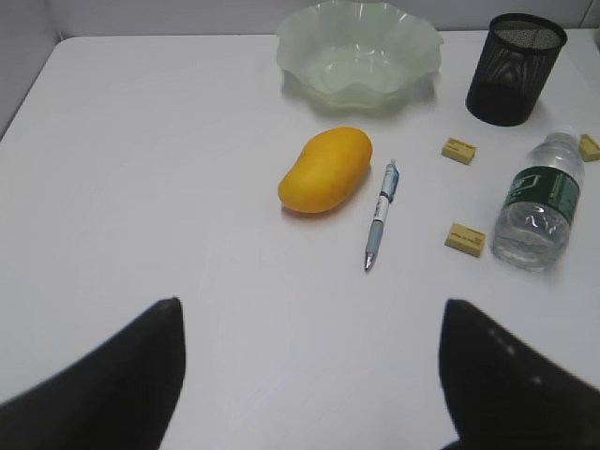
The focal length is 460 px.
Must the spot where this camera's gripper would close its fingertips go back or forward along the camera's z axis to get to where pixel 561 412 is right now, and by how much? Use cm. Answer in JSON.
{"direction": "back", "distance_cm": 4.9}

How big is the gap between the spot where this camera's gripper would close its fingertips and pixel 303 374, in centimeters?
25.3

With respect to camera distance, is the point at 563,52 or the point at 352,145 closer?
the point at 352,145

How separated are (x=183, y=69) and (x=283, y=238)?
0.319 m

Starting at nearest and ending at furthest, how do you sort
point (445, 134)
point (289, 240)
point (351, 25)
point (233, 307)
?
point (233, 307)
point (289, 240)
point (445, 134)
point (351, 25)

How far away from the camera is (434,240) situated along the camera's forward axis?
443 mm

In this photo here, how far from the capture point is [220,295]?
399 millimetres

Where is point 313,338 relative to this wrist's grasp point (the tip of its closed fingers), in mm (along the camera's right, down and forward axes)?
(8, 71, 255)

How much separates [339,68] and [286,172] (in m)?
0.218

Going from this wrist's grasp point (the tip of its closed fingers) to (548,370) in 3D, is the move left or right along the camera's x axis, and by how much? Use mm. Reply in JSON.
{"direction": "right", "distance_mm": 42}

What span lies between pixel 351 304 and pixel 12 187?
365 millimetres

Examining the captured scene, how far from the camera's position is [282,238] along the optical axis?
441 mm

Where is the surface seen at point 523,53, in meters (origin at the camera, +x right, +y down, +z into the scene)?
(0.235, -0.163, 0.490)

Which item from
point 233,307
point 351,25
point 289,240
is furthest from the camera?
point 351,25

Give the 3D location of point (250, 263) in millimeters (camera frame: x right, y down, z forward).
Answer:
(-45, 51, 421)

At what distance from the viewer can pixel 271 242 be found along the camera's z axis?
0.437m

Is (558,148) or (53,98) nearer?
(558,148)

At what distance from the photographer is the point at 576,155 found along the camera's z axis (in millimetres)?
451

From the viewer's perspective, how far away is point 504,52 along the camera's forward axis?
0.500 m

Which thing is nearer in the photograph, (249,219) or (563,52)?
(249,219)

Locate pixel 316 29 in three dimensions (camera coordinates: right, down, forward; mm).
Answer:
(22, -244, 632)

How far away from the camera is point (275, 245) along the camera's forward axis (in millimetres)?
436

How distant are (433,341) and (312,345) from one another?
9.8 centimetres

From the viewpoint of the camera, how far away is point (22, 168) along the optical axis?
49.8 cm

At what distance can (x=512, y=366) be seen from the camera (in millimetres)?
85

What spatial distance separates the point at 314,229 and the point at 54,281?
236mm

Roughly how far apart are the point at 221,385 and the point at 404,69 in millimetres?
472
